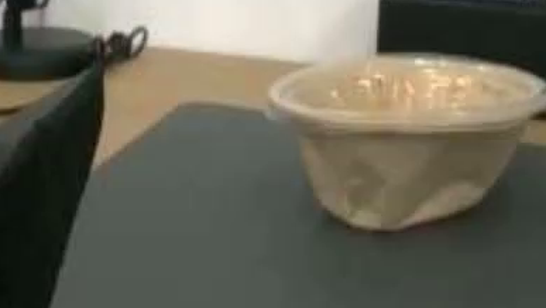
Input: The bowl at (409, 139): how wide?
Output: Around 145 millimeters, I'd say.
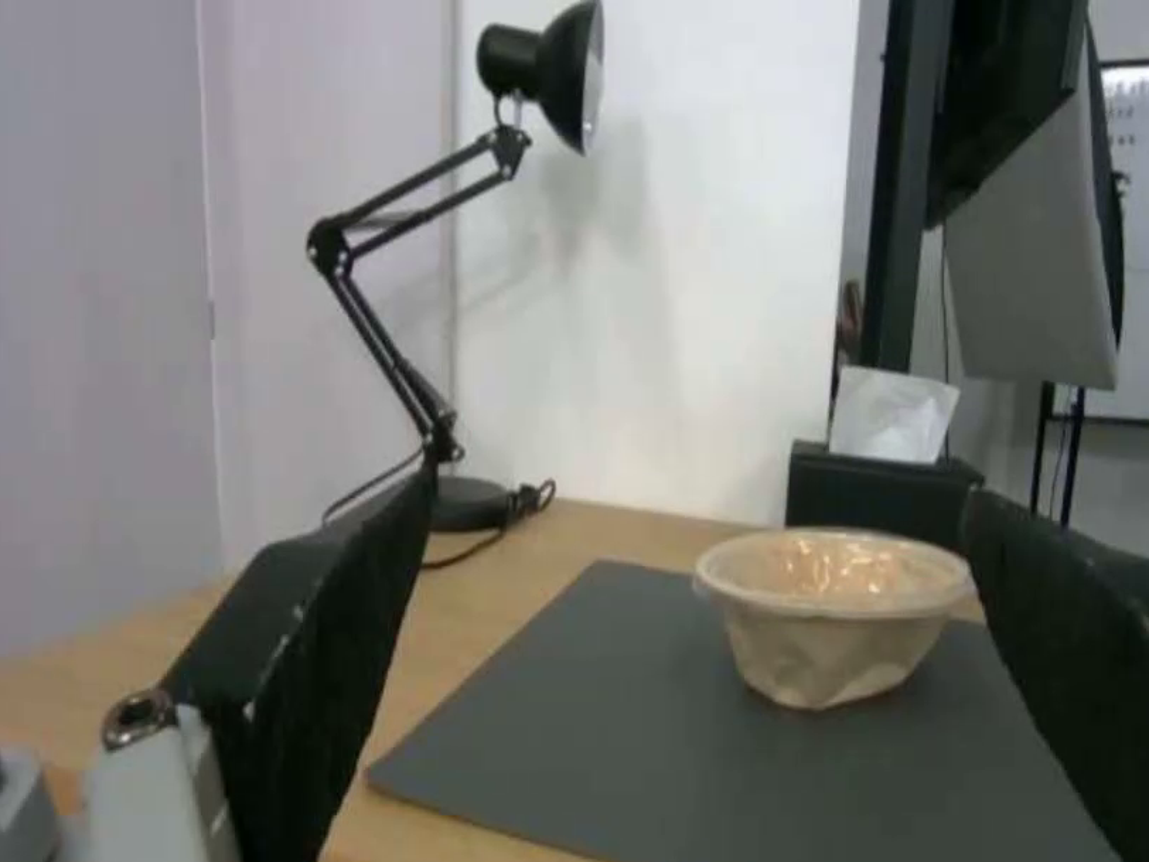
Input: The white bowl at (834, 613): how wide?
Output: Around 147 millimeters, I'd say.
